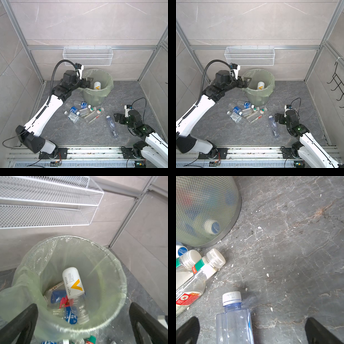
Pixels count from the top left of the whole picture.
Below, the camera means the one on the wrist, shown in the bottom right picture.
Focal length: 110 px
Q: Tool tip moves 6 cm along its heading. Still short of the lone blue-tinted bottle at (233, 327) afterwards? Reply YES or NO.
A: NO
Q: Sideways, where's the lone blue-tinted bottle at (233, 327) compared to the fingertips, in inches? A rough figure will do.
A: 1 left
